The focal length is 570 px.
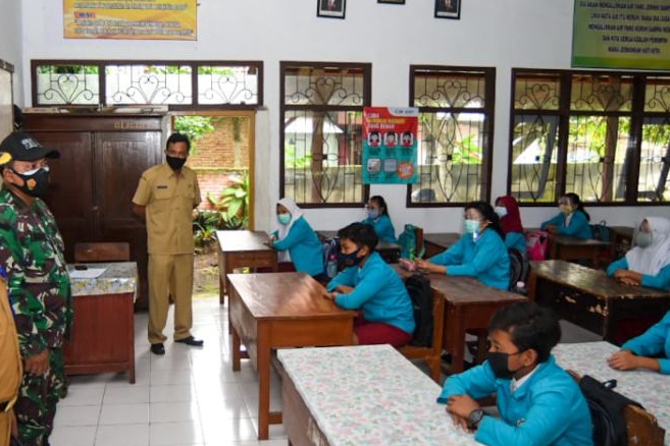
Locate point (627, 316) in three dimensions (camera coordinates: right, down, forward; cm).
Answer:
(185, 62, 415)

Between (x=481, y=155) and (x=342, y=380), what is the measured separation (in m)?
5.58

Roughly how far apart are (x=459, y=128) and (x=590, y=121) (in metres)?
1.69

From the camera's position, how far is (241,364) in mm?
4381

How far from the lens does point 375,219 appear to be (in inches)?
265

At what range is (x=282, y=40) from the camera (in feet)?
21.1

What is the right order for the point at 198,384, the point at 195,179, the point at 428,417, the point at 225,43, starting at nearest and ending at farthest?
the point at 428,417, the point at 198,384, the point at 195,179, the point at 225,43

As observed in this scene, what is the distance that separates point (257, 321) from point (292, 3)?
4417 millimetres

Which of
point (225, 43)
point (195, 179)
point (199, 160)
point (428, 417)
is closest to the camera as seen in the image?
point (428, 417)

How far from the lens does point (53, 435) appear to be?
121 inches

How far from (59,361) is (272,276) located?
1713 mm

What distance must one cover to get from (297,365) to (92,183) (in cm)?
366

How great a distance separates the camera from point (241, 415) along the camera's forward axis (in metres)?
3.53

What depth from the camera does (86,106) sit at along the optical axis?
5.64 m

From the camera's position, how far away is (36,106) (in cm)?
560

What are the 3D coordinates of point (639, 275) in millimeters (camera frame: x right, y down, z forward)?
(2057, 377, 4455)

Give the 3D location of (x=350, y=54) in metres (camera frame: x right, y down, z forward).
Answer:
(0.12, -1.90, 6.70)

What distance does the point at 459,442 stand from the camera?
5.95 ft

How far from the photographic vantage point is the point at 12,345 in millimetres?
1567

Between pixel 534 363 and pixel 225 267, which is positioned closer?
pixel 534 363

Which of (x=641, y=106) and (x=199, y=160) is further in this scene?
(x=199, y=160)

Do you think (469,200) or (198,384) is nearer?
(198,384)

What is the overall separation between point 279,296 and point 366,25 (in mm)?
4201
